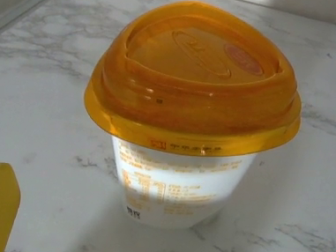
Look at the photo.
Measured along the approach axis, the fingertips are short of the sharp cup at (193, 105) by 46 mm.
